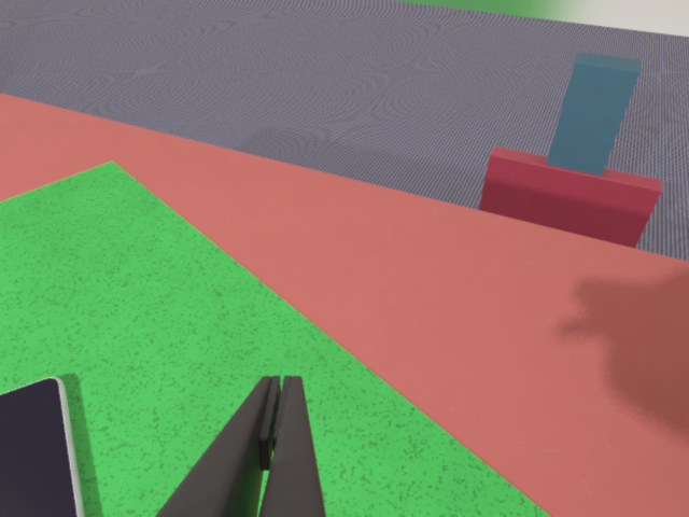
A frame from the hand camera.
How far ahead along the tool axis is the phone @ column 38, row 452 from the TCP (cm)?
approx. 12.9cm
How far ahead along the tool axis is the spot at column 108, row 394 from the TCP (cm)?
approx. 17.4cm
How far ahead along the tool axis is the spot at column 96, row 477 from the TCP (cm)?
approx. 12.2cm
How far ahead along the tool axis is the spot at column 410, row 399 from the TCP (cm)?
approx. 17.0cm
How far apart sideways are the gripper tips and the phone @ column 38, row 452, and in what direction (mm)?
left 160mm
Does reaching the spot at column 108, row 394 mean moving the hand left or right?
left
